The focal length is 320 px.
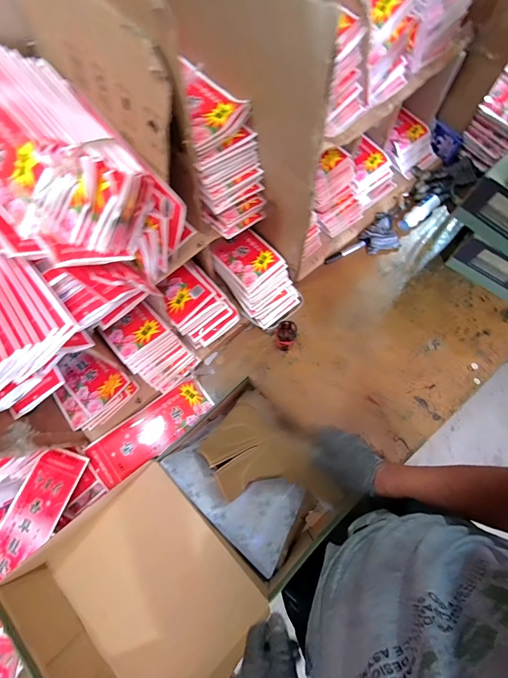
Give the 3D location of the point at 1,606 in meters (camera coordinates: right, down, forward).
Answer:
(-0.368, 0.389, 0.465)

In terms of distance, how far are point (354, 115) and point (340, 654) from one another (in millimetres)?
932

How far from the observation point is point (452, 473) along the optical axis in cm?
48.4

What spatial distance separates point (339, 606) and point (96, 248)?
553mm

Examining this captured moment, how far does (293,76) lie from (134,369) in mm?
608

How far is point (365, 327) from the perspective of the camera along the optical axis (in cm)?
85.9

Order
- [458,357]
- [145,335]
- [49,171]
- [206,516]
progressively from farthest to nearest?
[458,357], [145,335], [206,516], [49,171]

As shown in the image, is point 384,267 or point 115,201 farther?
point 384,267

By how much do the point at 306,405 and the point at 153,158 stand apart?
602 mm

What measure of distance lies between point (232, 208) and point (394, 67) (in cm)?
51.7

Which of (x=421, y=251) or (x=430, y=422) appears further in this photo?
(x=421, y=251)

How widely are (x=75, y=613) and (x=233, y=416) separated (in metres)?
0.43

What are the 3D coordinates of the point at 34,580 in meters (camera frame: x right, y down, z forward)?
(-0.362, 0.396, 0.525)

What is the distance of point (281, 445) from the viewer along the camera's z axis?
669mm

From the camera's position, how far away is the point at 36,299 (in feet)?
1.45

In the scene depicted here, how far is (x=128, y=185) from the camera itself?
1.349 feet

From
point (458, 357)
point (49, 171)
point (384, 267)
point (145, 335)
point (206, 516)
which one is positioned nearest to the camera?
point (49, 171)

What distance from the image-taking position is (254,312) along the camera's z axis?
79.3cm

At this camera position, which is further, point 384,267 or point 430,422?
point 384,267

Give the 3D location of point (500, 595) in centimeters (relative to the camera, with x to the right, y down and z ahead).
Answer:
(18.7, 19.5, 24.3)

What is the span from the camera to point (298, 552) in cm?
65.4

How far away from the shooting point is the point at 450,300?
85.6cm

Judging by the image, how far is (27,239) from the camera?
0.43 meters
